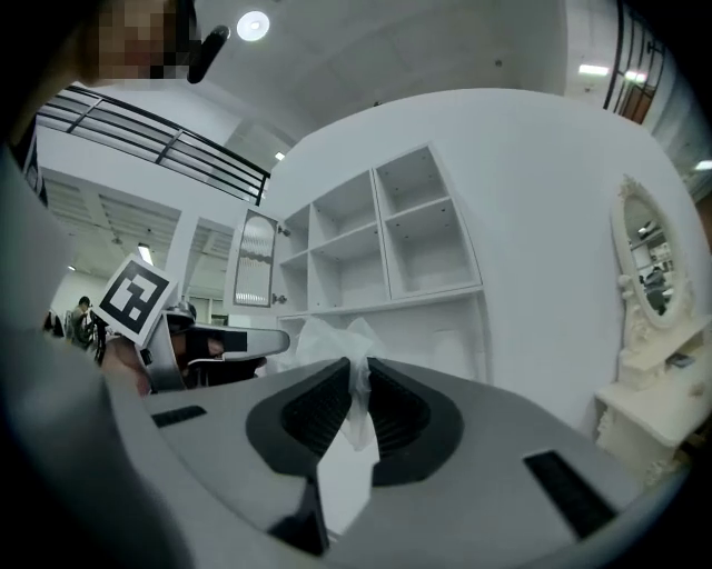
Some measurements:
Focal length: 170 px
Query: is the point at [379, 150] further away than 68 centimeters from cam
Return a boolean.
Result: true
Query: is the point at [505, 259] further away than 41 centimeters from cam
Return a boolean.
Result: true
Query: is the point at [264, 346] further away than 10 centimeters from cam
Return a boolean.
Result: true
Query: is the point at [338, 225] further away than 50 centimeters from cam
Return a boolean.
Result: true
